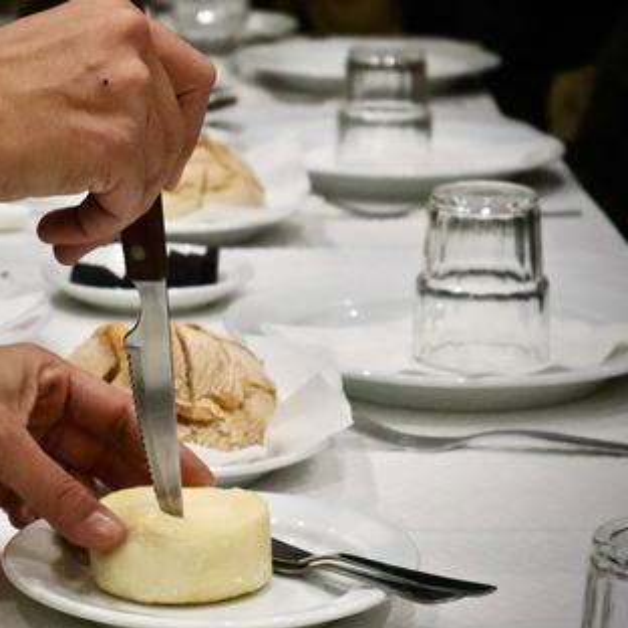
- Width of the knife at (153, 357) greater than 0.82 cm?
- Yes
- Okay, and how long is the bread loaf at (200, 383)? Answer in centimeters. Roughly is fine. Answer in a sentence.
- Based on the photo, the length of the bread loaf at (200, 383) is estimated at 11 cm.
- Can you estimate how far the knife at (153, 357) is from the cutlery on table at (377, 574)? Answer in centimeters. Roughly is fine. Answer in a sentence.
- The distance of the cutlery on table at (377, 574) from the knife at (153, 357) is about 14 cm.
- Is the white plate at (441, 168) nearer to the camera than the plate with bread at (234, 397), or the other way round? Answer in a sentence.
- Checking the plate with bread at (234, 397) against the white plate at (441, 168), the one with less depth is the plate with bread.
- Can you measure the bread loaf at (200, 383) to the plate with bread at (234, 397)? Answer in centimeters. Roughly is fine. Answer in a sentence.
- The distance separating the bread loaf at (200, 383) and the plate with bread at (234, 397) is roughly 2 cm.
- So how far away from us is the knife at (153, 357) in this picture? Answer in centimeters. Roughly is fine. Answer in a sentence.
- From the lens, the knife at (153, 357) is about 100 cm away.
